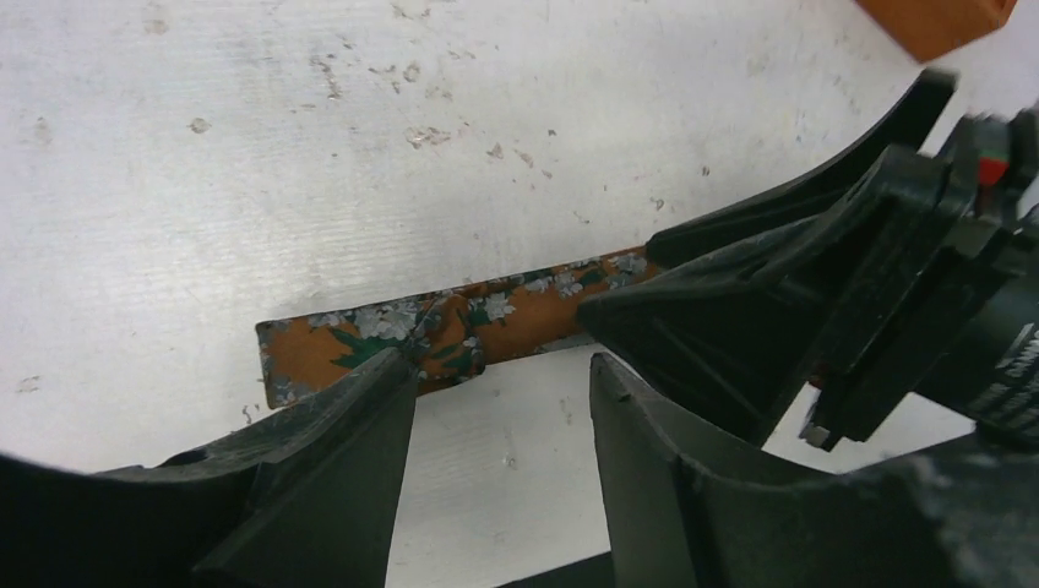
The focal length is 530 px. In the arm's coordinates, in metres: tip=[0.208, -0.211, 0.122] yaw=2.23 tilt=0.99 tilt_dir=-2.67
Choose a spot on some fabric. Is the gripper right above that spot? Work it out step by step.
Fabric: pixel (467, 327)
Going straight down, the gripper lands at: (453, 353)
Error right in the picture ≈ 0.006 m
Error up in the picture ≈ 0.012 m
Picture right, in the arm's axes = (cos(yaw), sin(yaw)) = (cos(2.23), sin(2.23)) = (-0.612, 0.790)
Picture up, in the arm's axes = (-sin(yaw), cos(yaw)) = (-0.790, -0.612)
Move = error right × picture right + error up × picture up = 0.006 × (-0.612, 0.790) + 0.012 × (-0.790, -0.612) = (-0.013, -0.003) m
New position = tip + move = (0.208, -0.211) + (-0.013, -0.003) = (0.195, -0.214) m
Distance to move = √((-0.013)² + (-0.003)²) = 0.013 m
Lined up (within 0.02 m)? 0.013 < 0.02, so yes
